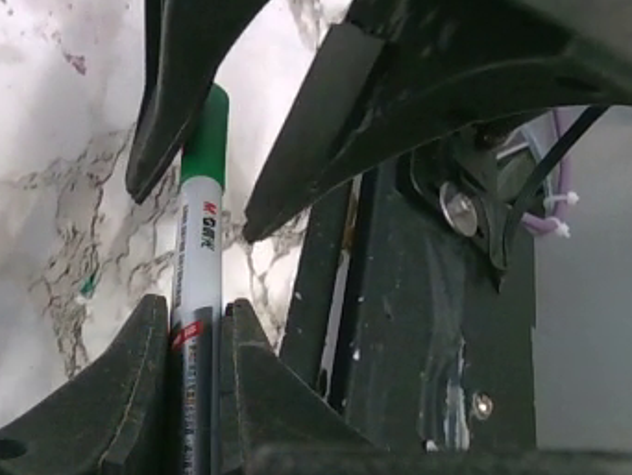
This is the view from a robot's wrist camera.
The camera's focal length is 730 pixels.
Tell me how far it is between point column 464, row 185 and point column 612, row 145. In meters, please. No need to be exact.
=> That's roughly 0.29m.
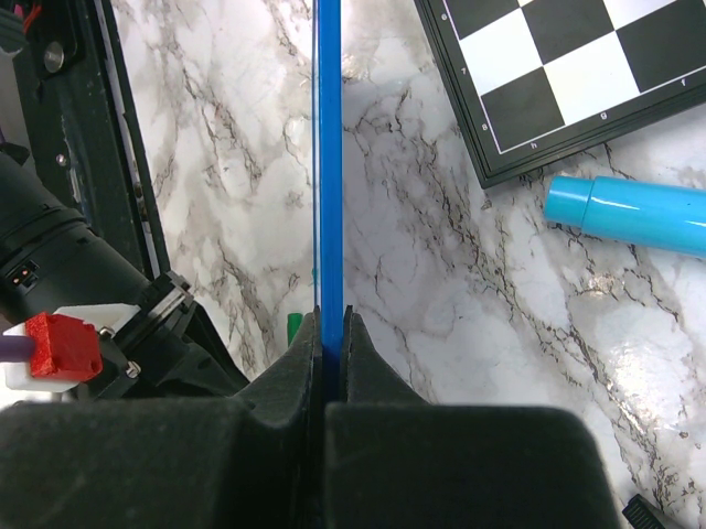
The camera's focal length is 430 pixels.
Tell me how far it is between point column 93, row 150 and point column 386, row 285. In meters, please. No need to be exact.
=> That's roughly 0.33m.
